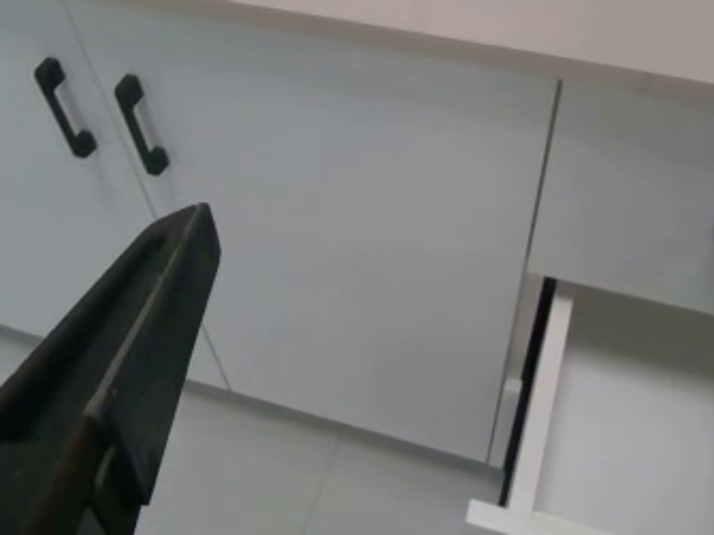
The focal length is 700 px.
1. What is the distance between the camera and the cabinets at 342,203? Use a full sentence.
The estimated depth of the cabinets at 342,203 from the camera is 22.5 in.
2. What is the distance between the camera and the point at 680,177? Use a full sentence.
The estimated depth of the point at 680,177 from the camera is 17.0 in.
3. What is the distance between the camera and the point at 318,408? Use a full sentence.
The estimated depth of the point at 318,408 from the camera is 35.3 in.
